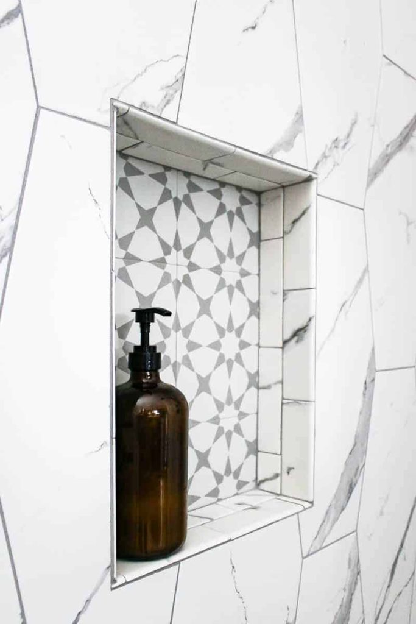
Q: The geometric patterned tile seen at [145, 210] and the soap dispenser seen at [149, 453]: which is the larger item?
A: soap dispenser
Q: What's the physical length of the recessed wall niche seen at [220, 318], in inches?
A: 15.9
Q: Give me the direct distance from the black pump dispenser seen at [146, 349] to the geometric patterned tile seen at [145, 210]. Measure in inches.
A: 5.8
